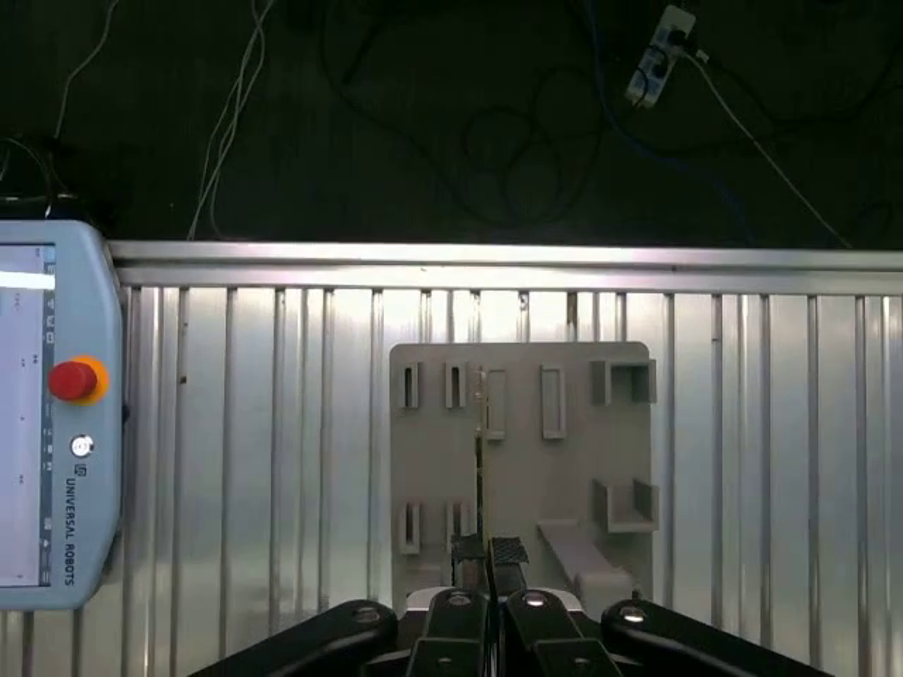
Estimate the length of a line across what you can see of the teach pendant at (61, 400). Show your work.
Physical span ≈ 29.4 cm
Edge pixels: (61, 220), (61, 608)
Span in the image = 608 - 220 = 388 px
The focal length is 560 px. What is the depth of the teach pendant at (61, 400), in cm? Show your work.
Depth = focal length * physical span / span in the image = 560 * 29.4 / 388 = 42.4 cm
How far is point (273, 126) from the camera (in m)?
1.301
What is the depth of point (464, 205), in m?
1.293
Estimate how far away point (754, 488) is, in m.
0.452
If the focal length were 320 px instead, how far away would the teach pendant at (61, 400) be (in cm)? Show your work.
Depth = focal length * physical span / span in the image = 320 * 29.4 / 388 = 24.2 cm
